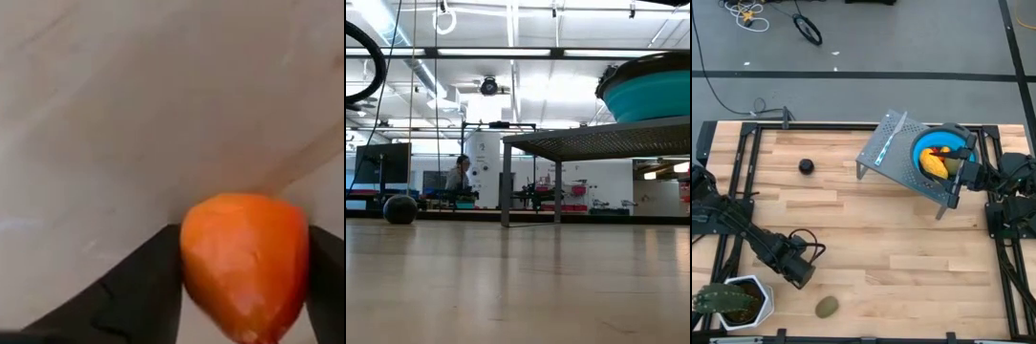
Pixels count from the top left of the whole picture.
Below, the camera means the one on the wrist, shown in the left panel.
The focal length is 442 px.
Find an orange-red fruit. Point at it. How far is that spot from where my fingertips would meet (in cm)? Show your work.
Where the fingertips would meet: at (244, 249), depth: about 11.0 cm
Orange-red fruit: at (244, 267), depth: about 8.5 cm
Forward = object depth - fingertip depth = 8.5 - 11.0 = -2.5 cm
Right of the fingertips: about -0.2 cm
Down from the fingertips: about -0.1 cm
Total distance = sqrt(forward^2 + right^2 + down^2) = sqrt((-2.5)^2 + (-0.2)^2 + (-0.1)^2) = 2.5 cm
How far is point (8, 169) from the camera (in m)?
0.10
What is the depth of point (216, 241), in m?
0.09
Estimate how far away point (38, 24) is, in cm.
8.6
